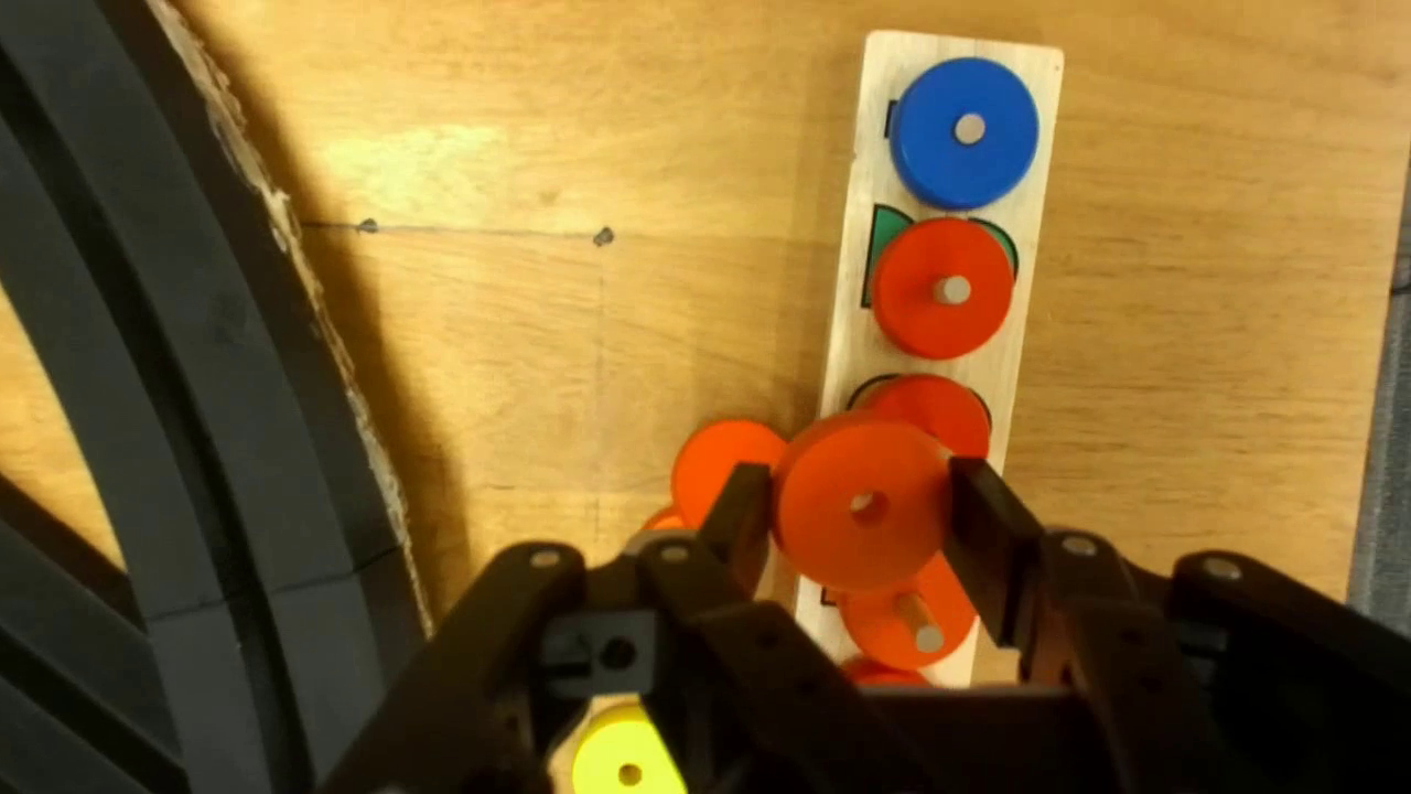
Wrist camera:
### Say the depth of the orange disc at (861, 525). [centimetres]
15.8 centimetres.

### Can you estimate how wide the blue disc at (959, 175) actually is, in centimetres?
3.8 centimetres.

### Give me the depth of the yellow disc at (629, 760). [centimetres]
24.2 centimetres.

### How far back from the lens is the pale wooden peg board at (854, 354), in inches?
8.8 inches.

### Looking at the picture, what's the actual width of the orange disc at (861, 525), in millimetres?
34 millimetres.

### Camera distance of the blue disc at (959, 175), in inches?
8.2 inches.

